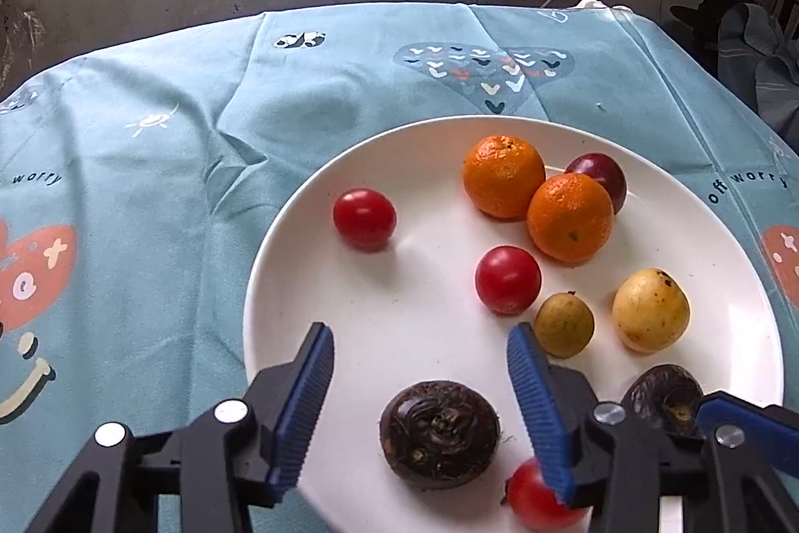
How wide is the cherry tomato, so I know how far to open the claw?

Close to 3.1 cm.

Depth reading at the white plate?

Around 18.5 cm.

